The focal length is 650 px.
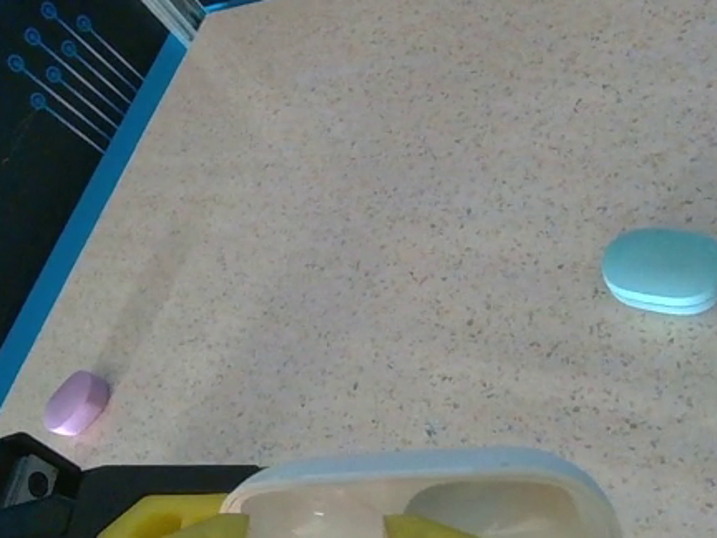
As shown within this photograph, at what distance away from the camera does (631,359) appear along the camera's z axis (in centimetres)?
35.3

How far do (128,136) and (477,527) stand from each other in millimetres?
758

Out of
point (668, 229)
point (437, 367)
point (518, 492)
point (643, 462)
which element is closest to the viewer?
point (518, 492)

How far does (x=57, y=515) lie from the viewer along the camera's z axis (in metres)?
0.12

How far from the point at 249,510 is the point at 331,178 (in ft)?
1.49

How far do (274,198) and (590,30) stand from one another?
0.27 meters

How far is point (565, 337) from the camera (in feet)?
1.24

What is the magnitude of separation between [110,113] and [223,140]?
226 mm

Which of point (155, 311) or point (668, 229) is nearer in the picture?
point (668, 229)

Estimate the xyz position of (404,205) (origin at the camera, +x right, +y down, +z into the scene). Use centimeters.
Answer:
(3.3, -4.6, 48.6)

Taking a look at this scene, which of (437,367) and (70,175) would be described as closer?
(437,367)

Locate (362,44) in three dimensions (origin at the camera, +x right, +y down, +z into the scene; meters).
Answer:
(0.003, -0.206, 0.610)

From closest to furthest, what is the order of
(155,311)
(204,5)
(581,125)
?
(581,125) < (155,311) < (204,5)

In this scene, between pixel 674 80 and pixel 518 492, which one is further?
pixel 674 80

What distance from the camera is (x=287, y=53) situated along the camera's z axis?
2.178ft

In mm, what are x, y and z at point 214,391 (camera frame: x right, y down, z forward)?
(-110, 93, 487)

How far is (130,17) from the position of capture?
79.6 centimetres

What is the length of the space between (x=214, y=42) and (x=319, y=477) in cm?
73.7

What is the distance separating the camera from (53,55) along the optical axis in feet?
2.36

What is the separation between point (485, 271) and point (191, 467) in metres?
0.32

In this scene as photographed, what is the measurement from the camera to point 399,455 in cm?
9.7

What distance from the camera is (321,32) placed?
653mm

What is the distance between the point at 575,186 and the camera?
42.4 centimetres
